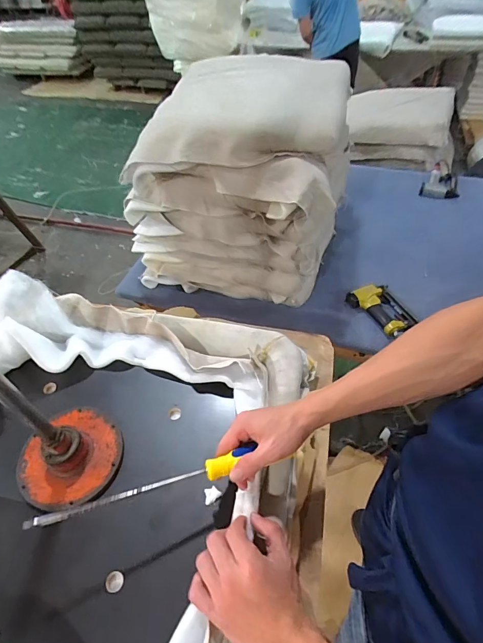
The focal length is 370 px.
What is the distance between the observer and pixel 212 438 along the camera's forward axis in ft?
1.856

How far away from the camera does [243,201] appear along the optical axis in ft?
2.974

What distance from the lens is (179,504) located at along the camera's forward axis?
0.492 meters

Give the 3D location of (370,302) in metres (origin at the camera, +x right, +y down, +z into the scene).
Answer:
(0.380, -0.056, 1.100)

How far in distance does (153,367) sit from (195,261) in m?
0.549

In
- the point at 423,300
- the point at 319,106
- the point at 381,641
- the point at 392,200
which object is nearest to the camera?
the point at 381,641

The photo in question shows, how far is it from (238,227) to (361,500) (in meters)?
0.953

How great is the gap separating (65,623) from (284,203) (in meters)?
0.787

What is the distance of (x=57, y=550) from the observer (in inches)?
18.07

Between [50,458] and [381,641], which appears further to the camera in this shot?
[50,458]

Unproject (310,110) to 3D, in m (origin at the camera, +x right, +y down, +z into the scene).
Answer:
(0.191, -0.586, 1.027)

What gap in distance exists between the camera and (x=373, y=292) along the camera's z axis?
1.107m

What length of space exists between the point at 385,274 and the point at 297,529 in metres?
0.981

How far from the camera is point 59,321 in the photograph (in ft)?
2.039

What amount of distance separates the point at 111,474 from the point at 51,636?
0.173 metres

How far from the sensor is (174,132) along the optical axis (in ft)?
2.748

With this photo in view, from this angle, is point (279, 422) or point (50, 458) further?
point (50, 458)

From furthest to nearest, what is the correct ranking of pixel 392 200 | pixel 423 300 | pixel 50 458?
pixel 392 200 > pixel 423 300 > pixel 50 458

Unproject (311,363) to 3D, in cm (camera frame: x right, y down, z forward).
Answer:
(12.3, 7.4, 65.3)

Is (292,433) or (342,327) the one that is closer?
(292,433)

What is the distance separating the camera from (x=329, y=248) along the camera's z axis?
1.273 metres

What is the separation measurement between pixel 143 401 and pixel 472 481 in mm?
458

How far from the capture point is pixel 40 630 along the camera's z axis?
41.0cm
